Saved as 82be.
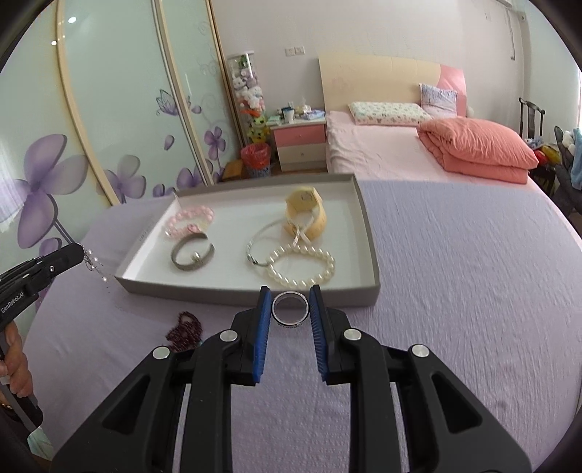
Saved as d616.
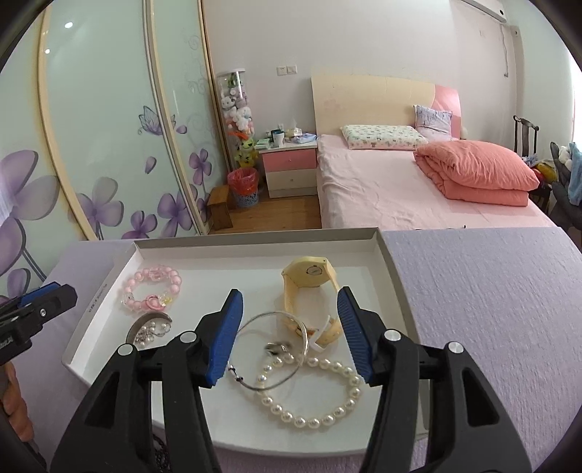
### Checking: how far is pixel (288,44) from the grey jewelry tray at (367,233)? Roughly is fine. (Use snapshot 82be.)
About 212 centimetres.

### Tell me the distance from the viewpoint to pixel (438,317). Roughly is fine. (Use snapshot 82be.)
17 centimetres or so.

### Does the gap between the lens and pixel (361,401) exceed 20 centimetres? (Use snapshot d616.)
No.

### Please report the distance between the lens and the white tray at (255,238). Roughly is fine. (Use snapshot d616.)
Looks like 25 centimetres.

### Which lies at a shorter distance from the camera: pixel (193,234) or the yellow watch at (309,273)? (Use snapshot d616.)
It looks like the yellow watch at (309,273) is nearer.

